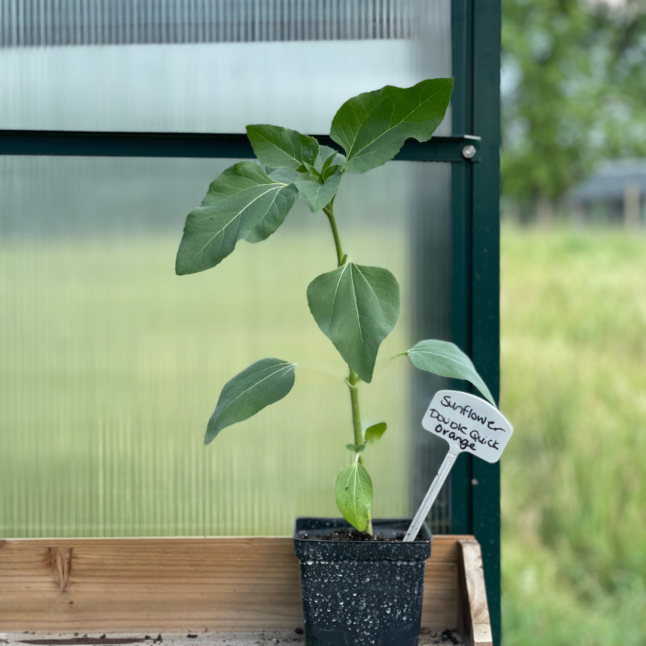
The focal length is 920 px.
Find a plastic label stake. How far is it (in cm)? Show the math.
Position in the image: (460, 438)
Edges: (408, 541), (481, 399)
Apparent size = sqrt((481 - 408)**2 + (541 - 399)**2) = 160 px
True size ~ 11.2 cm
Distance from the camera = focal length * true size / apparent size = 920 * 11.2 / 160 = 64.4 cm
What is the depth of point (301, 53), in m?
0.74
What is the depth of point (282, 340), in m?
0.75
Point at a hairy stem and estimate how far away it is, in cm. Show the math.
Position in the image: (354, 374)
Edges: (333, 198), (369, 532)
Apparent size = sqrt((369 - 333)**2 + (532 - 198)**2) = 336 px
True size ~ 23.6 cm
Distance from the camera = focal length * true size / apparent size = 920 * 23.6 / 336 = 64.6 cm
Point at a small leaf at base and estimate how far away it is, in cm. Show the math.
Position in the image: (354, 494)
Edges: (352, 463), (360, 531)
Apparent size = sqrt((360 - 352)**2 + (531 - 463)**2) = 68 px
True size ~ 4.6 cm
Distance from the camera = focal length * true size / apparent size = 920 * 4.6 / 68 = 62.2 cm
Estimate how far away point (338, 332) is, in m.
0.59
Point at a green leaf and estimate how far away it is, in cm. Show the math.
Position in the image: (388, 121)
Edges: (341, 145), (451, 88)
Apparent size = sqrt((451 - 341)**2 + (145 - 88)**2) = 124 px
True size ~ 8.1 cm
Distance from the camera = focal length * true size / apparent size = 920 * 8.1 / 124 = 60.1 cm
